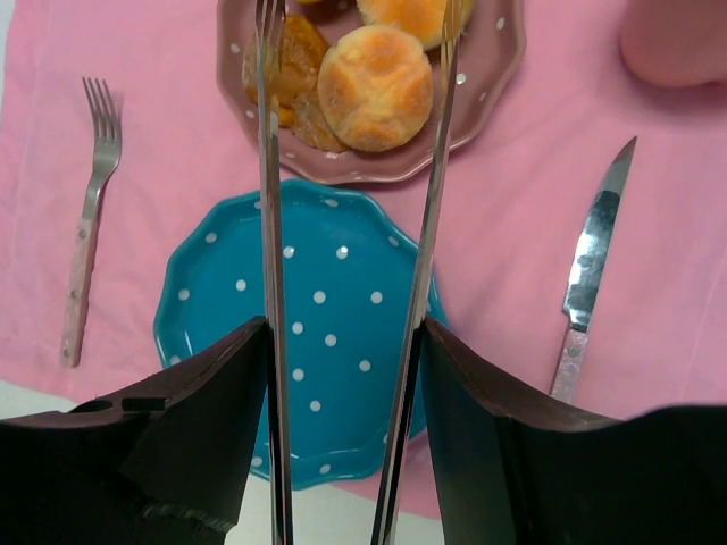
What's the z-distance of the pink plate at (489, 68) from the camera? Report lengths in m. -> About 0.267 m
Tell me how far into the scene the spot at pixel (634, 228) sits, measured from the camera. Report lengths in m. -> About 0.260 m
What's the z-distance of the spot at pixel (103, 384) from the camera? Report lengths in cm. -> About 33.5 cm
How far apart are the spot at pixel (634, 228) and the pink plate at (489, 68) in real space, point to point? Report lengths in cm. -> About 12.9 cm
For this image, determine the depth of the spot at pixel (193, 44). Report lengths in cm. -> About 31.2 cm
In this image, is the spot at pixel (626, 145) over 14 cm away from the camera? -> Yes
